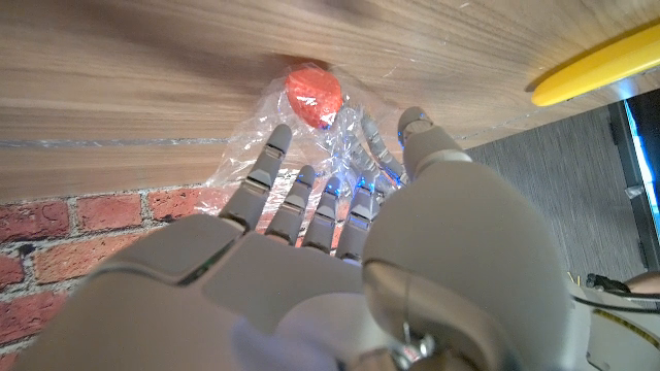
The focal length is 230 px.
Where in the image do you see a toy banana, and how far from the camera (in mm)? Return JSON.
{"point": [598, 62], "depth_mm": 244}
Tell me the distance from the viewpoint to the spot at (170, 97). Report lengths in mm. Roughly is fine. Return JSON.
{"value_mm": 179}
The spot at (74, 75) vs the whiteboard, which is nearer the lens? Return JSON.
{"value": null}
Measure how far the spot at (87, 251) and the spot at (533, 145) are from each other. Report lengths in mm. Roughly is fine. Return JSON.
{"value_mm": 2016}
